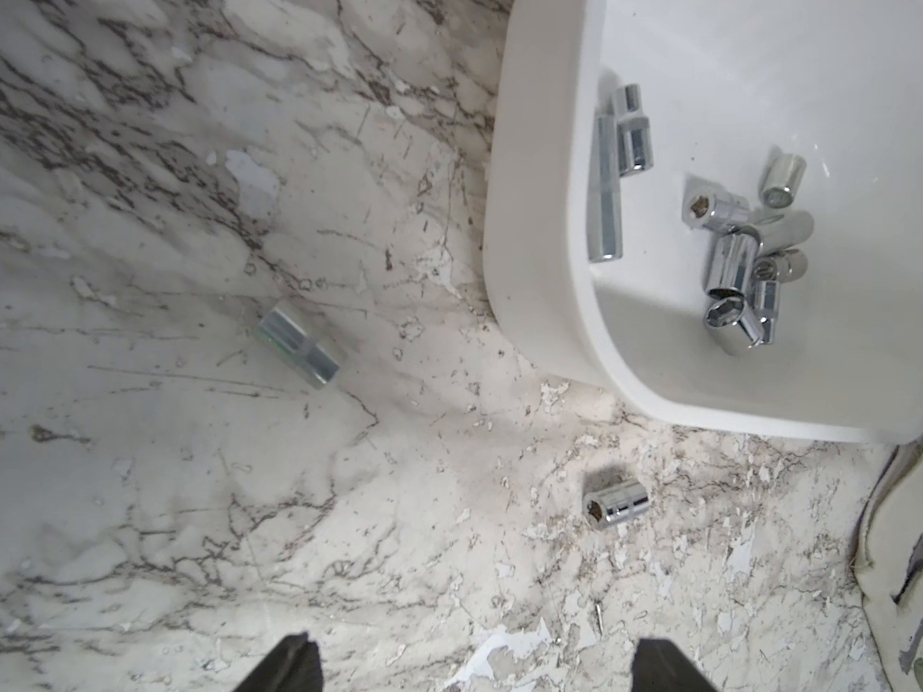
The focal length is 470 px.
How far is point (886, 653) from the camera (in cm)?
37.6
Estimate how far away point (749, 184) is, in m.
0.239
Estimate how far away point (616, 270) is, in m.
0.202
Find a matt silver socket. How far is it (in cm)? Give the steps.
Position in the image: (614, 505)
Edges: (585, 514), (648, 494)
Size in pixels = sqrt((648 - 585)**2 + (514 - 494)**2) = 66 px
Physical size ~ 2.9 cm
Depth = focal length * physical size / size in pixels = 470 * 2.9 / 66 = 20.7 cm
